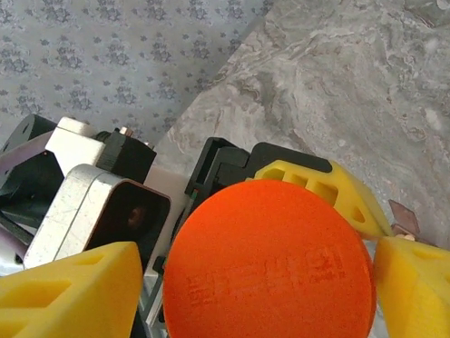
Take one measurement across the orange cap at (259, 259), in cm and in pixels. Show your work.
Physical span ~ 4.8 cm
Opposite edges: (167, 259), (370, 259)
Span in the image = 370 - 167 = 203 px
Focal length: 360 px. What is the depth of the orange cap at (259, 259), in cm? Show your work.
Distance = focal length * physical span / span in the image = 360 * 4.8 / 203 = 8.5 cm
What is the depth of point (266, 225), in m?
0.09
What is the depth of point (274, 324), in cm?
7.7
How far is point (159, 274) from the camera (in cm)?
17.4
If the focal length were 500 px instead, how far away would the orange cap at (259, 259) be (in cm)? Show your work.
Distance = focal length * physical span / span in the image = 500 * 4.8 / 203 = 11.8 cm
